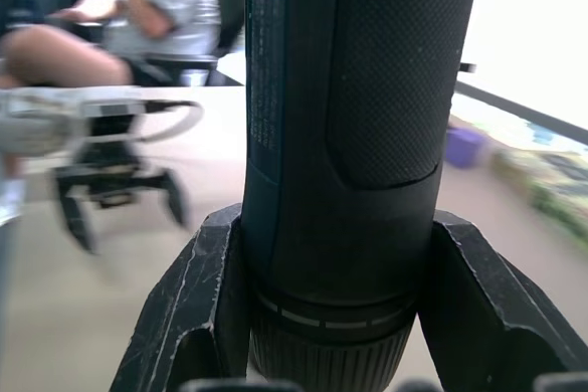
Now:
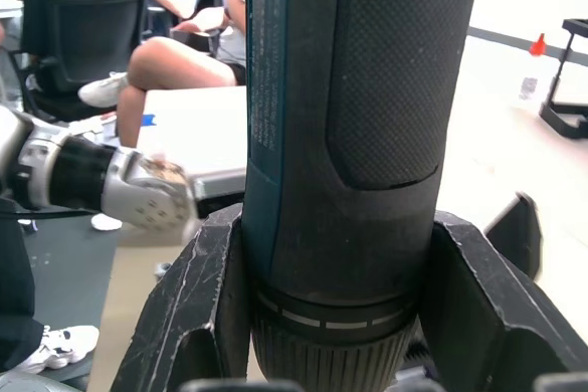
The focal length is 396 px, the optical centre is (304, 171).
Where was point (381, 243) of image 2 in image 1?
on the gripper
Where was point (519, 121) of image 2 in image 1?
hidden
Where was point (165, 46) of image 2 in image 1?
[50, 35]
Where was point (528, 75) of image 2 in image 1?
hidden
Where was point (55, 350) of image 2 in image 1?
out of view
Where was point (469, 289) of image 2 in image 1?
on the gripper
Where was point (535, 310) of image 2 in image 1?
on the gripper
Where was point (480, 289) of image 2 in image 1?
on the gripper
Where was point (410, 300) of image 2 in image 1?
on the gripper
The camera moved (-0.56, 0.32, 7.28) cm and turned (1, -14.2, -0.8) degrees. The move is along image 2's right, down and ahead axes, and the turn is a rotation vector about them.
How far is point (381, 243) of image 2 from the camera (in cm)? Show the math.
In image 1: it moves with the camera, so can't triangulate
Depth by eye ≈ 6.7 cm
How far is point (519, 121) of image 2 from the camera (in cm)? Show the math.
In image 1: hidden, so can't triangulate
Depth by eye ≈ 59.6 cm
